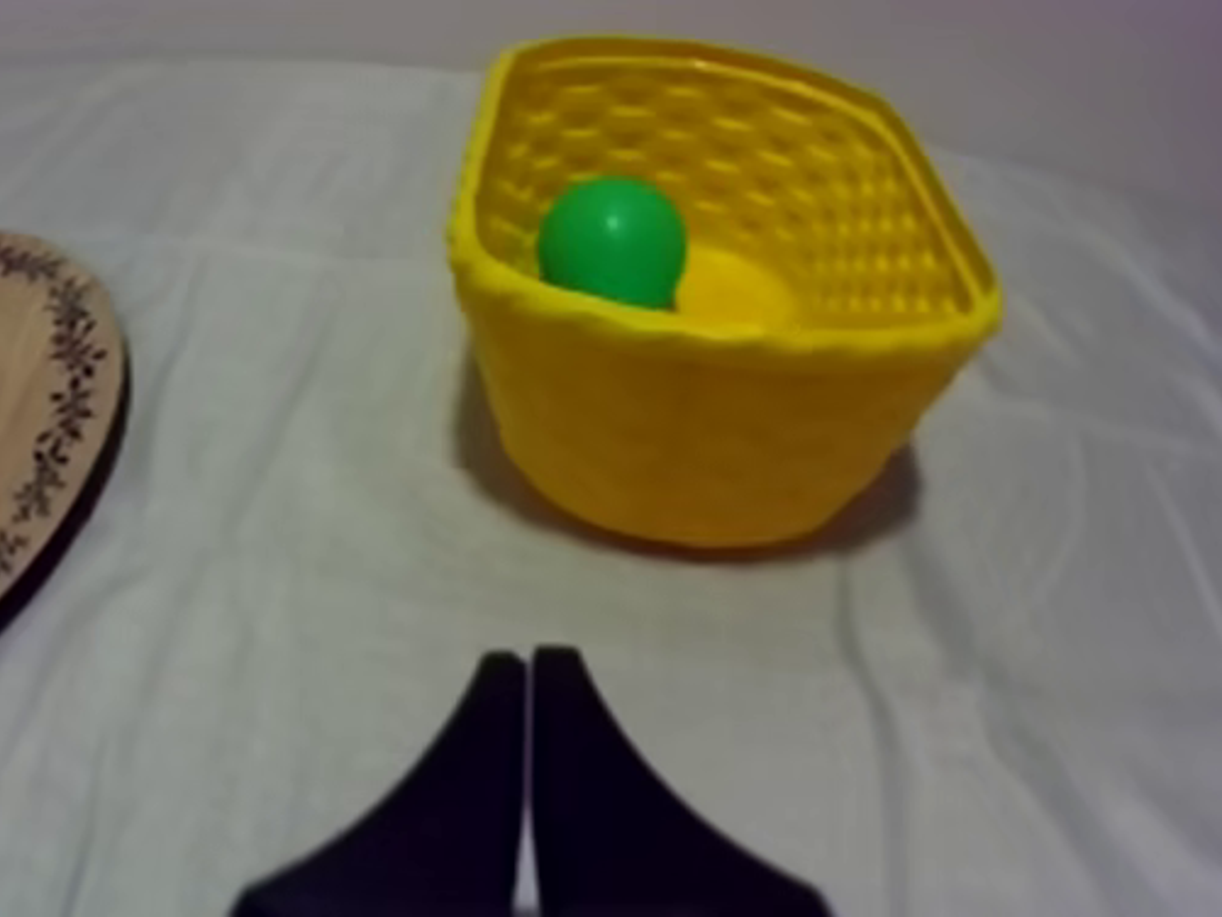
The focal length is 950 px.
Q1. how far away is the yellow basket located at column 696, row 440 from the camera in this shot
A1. Somewhere near 28.7 centimeters.

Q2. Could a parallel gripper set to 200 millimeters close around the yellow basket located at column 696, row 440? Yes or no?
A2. yes

